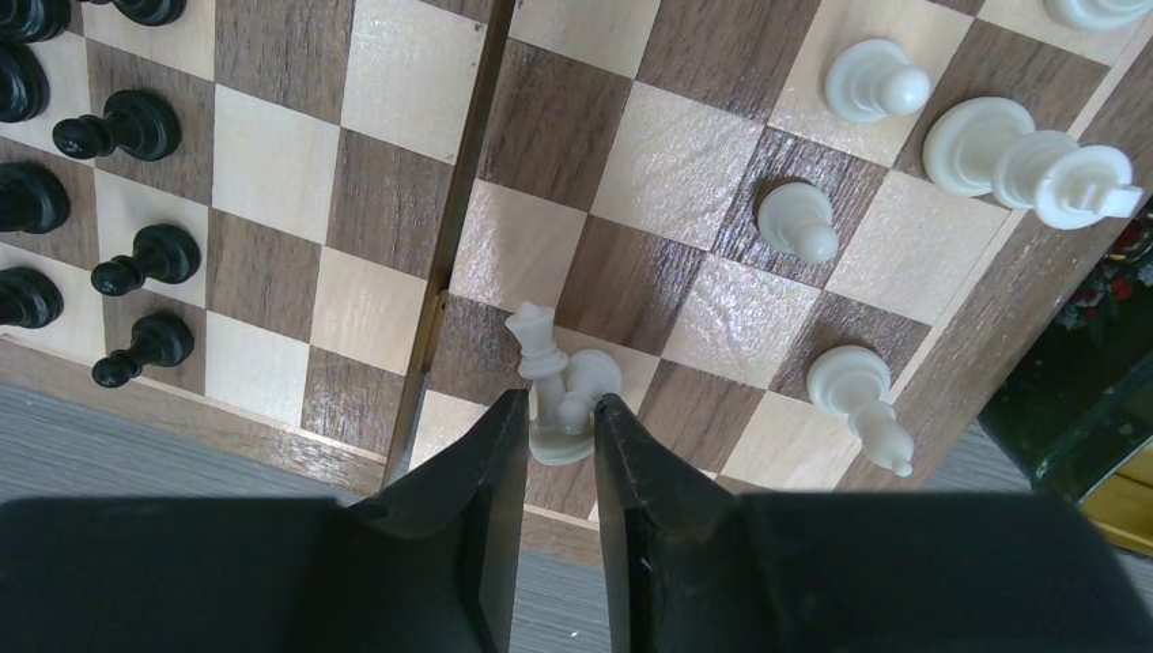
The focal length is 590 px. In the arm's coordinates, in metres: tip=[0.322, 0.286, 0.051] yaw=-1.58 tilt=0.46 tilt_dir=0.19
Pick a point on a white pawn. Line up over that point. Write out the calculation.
White pawn: pixel (850, 380)
Where the gripper would land: (557, 404)
Offset right in the image ~ 0.071 m
Offset up in the image ~ 0.010 m
Image right, in the arm's axes = (cos(yaw), sin(yaw)) = (cos(-1.58), sin(-1.58)) = (-0.009, -1.000)
Image up, in the arm's axes = (-sin(yaw), cos(yaw)) = (1.000, -0.009)
Move = offset right * image right + offset up * image up = 0.071 * (-0.009, -1.000) + 0.010 * (1.000, -0.009) = (0.009, -0.071) m
Goal = tip + move = (0.322, 0.286) + (0.009, -0.071) = (0.331, 0.215) m
Length of the move = sqrt(0.009**2 + (-0.071)**2) = 0.072 m
Lined up to begin with (within 0.02 m)? 0.072 >= 0.02, so no
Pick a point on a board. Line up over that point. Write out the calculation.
Board: pixel (662, 116)
Where the gripper would land: (557, 404)
Offset right in the image ~ 0.022 m
Offset up in the image ~ 0.068 m
Image right, in the arm's axes = (cos(yaw), sin(yaw)) = (cos(-1.58), sin(-1.58)) = (-0.009, -1.000)
Image up, in the arm's axes = (-sin(yaw), cos(yaw)) = (1.000, -0.009)
Move = offset right * image right + offset up * image up = 0.022 * (-0.009, -1.000) + 0.068 * (1.000, -0.009) = (0.068, -0.023) m
Goal = tip + move = (0.322, 0.286) + (0.068, -0.023) = (0.390, 0.263) m
Length of the move = sqrt(0.068**2 + (-0.023)**2) = 0.072 m
Lined up to begin with (within 0.02 m)? 0.072 >= 0.02, so no
